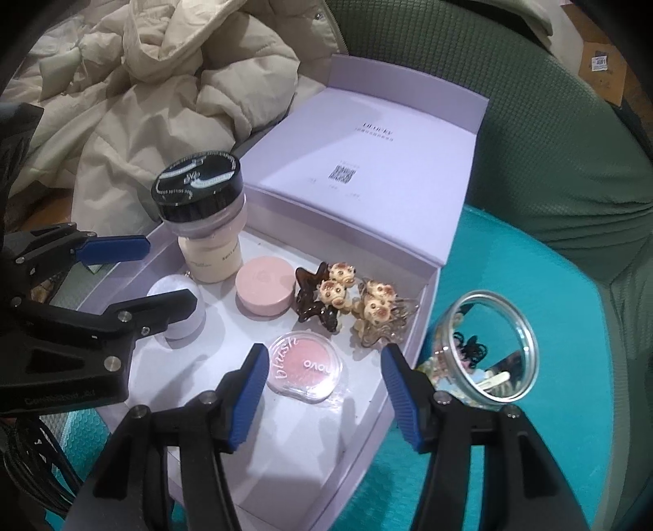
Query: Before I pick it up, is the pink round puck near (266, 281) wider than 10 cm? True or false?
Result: false
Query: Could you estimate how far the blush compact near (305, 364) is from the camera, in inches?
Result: 6.8 in
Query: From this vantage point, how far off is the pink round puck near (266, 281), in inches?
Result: 7.7 in
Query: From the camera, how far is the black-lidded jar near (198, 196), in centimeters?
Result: 13.1 cm
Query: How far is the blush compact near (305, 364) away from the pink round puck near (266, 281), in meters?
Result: 0.071 m
